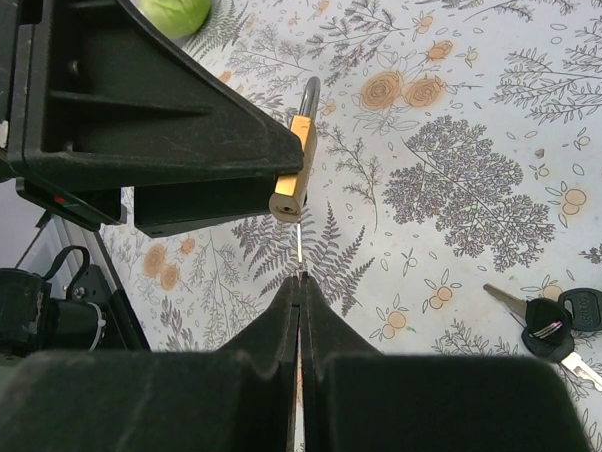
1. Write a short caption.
Robot gripper holding a padlock over a table
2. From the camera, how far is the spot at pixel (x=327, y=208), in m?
0.33
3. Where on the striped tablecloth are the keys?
On the right; the cloth is botanical-patterned, not striped.
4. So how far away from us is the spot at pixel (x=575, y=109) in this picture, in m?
0.25
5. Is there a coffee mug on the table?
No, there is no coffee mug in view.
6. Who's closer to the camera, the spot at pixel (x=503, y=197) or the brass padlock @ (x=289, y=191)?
brass padlock @ (x=289, y=191)
